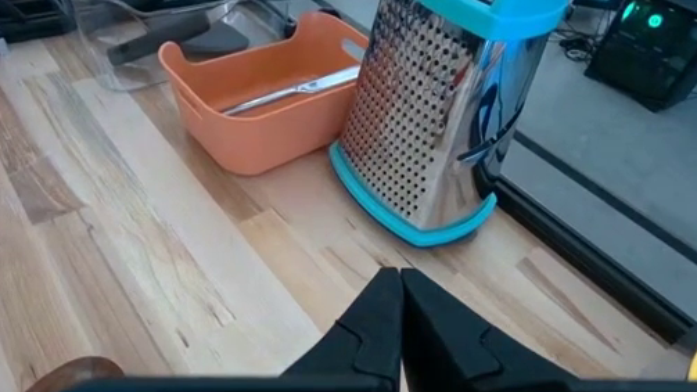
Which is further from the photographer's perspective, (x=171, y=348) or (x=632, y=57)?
(x=632, y=57)

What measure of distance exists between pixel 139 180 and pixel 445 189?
0.272 m

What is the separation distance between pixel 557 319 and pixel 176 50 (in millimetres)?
418

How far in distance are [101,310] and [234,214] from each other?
128mm

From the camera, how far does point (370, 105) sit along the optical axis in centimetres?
37.7

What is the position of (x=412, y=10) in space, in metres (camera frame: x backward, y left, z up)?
(-0.307, -0.043, 0.125)

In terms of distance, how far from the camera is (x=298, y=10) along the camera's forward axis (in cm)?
54.8

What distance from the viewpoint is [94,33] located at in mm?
492

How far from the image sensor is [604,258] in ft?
1.312

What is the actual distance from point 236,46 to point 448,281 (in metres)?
0.380

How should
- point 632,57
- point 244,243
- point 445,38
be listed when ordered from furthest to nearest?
point 632,57, point 244,243, point 445,38

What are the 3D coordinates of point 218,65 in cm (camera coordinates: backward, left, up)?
(-47.3, 13.4, 13.4)

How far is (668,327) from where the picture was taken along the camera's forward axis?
0.362 metres

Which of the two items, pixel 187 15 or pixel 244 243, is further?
pixel 187 15

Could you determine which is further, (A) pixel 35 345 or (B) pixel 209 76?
(B) pixel 209 76

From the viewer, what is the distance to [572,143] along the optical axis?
211.1cm

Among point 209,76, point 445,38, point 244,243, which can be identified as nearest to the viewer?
point 445,38

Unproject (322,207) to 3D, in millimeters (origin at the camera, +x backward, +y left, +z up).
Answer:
(-419, 24, -10)

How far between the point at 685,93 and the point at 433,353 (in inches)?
119.09

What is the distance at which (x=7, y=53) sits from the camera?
20.50 inches

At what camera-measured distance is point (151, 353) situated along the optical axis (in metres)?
0.303

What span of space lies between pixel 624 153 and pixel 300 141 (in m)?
2.166

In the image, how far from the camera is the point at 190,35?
0.521 meters
